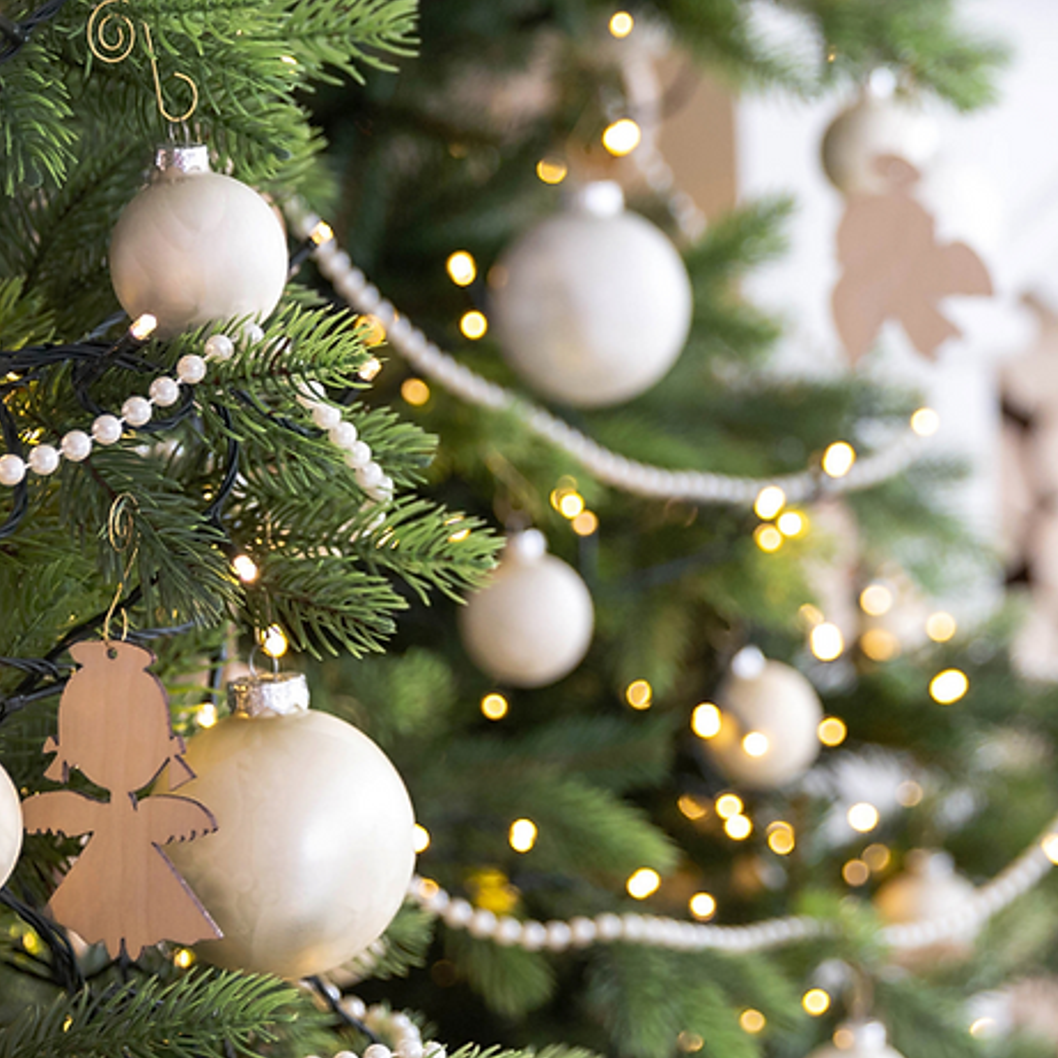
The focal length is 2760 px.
Width-wise, the wooden gift tag ornament at <122, 818> comes in at 5.4 cm.
From one end to the other, the wooden gift tag ornament at <122, 818> is roughly 9.4 cm.
The segment joining the white ornament on branch at <529, 616> and the wooden gift tag ornament at <122, 818> has a length of 38.2 cm.
The real-world width of the white ornament on branch at <529, 616> is close to 5.7 cm.
The white ornament ball at <294, 834> is approximately 7.7 cm in width.
By my estimate, the white ornament ball at <294, 834> is 84.5 cm from the camera.
